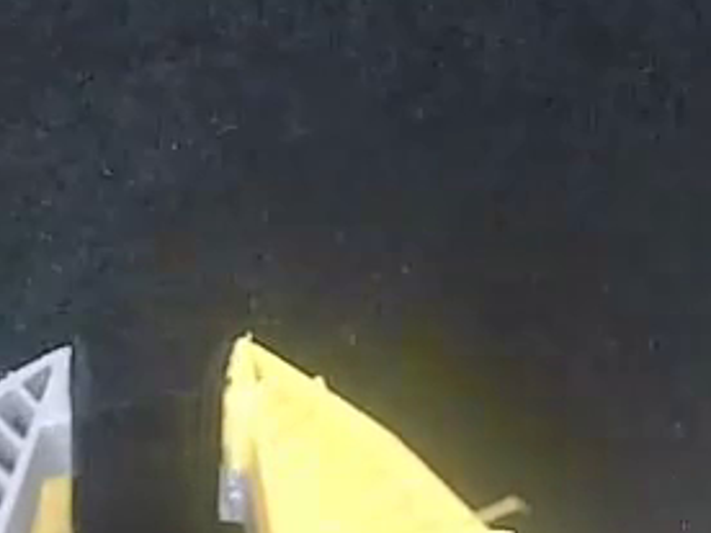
Q: How far apart are the spot at column 526, row 65 and the spot at column 632, row 377 in real space, point to point? I need it in mm. Use a full sentence.
A: A string stretched from the spot at column 526, row 65 to the spot at column 632, row 377 would measure 56 mm.
Q: Depth to the spot at column 112, row 202, please. I need it in mm. Use a full sentence.
A: The distance from the camera to the spot at column 112, row 202 is 172 mm.
Q: Please tell me the depth of the spot at column 686, row 222 as seen from the camera. I need it in mm. Use a full sentence.
A: The camera's distance to the spot at column 686, row 222 comes out to 217 mm.
Q: Is the separation between the spot at column 604, row 513 and the camera under 500 mm? Yes or no?
A: Yes
Q: Tell me how far into the scene the spot at column 526, row 65 sits, measured from the camera. I need it in mm. Use a full sentence.
A: The camera's distance to the spot at column 526, row 65 comes out to 206 mm.
Q: Range to the spot at column 632, row 377? I need it in mm. Use a full sentence.
A: The spot at column 632, row 377 sits 209 mm from the camera.
